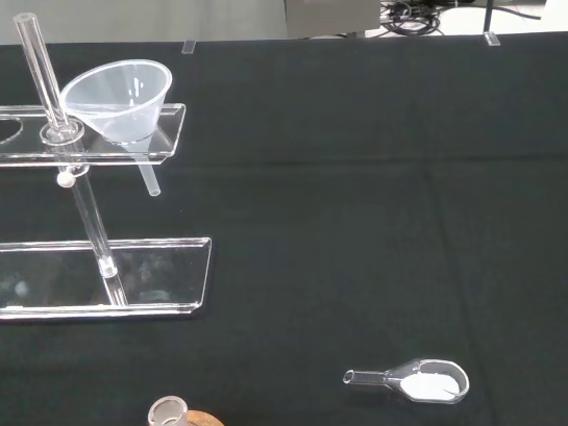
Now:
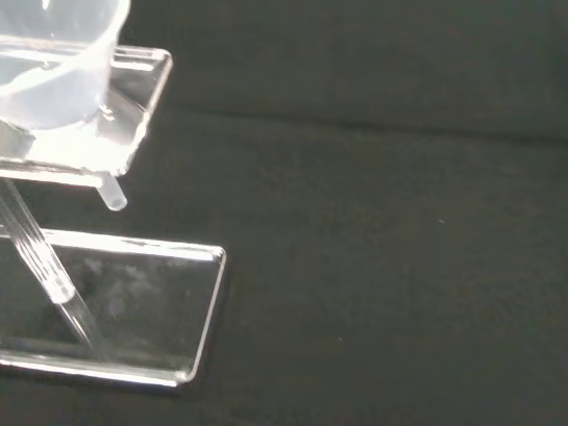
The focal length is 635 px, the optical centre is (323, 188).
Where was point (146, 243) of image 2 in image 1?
[159, 240]
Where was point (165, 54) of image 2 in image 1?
[182, 105]
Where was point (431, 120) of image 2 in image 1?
[337, 157]
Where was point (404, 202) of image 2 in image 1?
[323, 204]
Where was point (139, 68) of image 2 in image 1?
[169, 112]
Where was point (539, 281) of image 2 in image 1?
[408, 239]
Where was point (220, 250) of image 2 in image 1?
[208, 239]
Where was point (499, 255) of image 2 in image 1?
[384, 227]
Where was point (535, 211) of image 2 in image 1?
[404, 202]
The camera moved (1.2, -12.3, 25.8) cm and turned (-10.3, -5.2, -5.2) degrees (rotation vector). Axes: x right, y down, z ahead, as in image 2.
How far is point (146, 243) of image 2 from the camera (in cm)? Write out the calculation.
Same point in image 1: (159, 240)
Lens distortion: small
With the camera's turn undone = (159, 240) rotated by (10.3, 5.2, 5.2) degrees = (220, 113)
Parallax in y = 113 − 243 = -130 px
Pixels from centre = 113 − 188 = -75 px
Depth = (focal length × move down − pixels from centre × move ahead) / parallax = (635 × (-12.3) − (-75) × 25.8) / (-130) = (-7810.5 − (-1935)) / (-130) = -5875.5 / (-130) = 45.2 cm
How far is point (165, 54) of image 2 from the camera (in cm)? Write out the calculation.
Same point in image 1: (182, 105)
Lens distortion: small
With the camera's turn undone = (182, 105) rotated by (10.3, 5.2, 5.2) degrees = (250, -23)
Parallax in x = 250 − 165 = 85 px
Pixels from centre = 250 − 323 = -73 px
Depth = (focal length × move right − pixels from centre × move ahead) / parallax = (635 × 1.2 − (-73) × 25.8) / 85 = (762 − (-1883.4)) / 85 = 2645.4 / 85 = 31.1 cm
